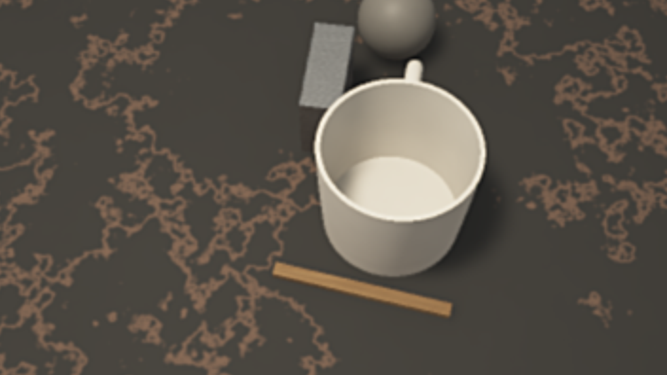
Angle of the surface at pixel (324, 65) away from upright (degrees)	90 deg
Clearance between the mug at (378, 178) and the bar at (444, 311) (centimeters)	1.0 cm
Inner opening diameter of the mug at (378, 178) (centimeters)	9.5 cm
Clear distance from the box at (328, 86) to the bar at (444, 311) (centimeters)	9.0 cm
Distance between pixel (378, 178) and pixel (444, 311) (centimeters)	10.5 cm
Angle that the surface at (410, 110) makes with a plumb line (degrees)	2 deg
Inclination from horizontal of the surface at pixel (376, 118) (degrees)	87 deg
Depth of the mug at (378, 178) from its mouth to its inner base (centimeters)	7.7 cm
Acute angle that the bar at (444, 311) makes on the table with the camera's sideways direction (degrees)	14 deg
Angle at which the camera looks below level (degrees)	59 deg
